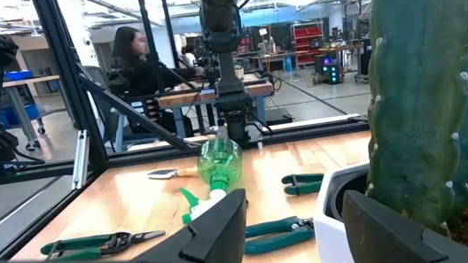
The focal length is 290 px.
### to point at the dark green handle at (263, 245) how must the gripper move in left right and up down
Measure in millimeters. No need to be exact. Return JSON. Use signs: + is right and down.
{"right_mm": -20, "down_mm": 182}

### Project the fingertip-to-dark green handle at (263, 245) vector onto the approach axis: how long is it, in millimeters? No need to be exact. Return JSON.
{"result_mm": 205}

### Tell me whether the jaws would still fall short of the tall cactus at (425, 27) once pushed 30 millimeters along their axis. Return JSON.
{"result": true}

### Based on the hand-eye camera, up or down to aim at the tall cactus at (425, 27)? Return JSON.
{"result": "up"}

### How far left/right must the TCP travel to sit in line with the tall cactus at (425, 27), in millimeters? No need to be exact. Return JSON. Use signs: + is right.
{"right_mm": 68}

